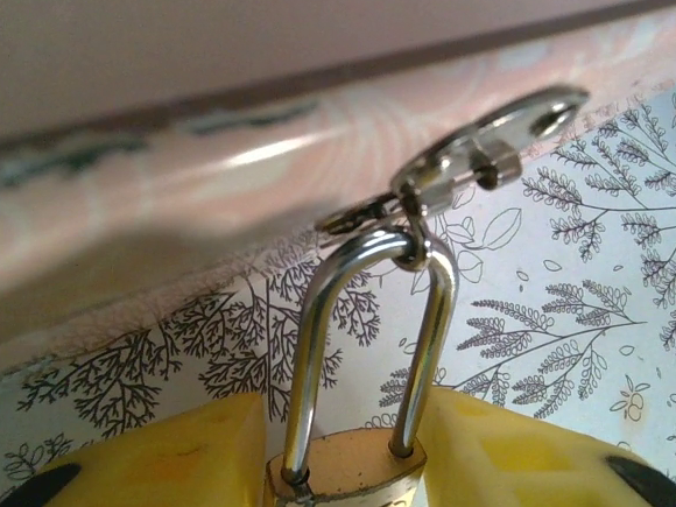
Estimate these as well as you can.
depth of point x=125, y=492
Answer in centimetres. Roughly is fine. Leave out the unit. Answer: 6
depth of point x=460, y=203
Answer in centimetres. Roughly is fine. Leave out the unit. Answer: 14
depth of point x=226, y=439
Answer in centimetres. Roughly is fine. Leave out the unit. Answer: 7
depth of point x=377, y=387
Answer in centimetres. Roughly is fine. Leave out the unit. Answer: 11
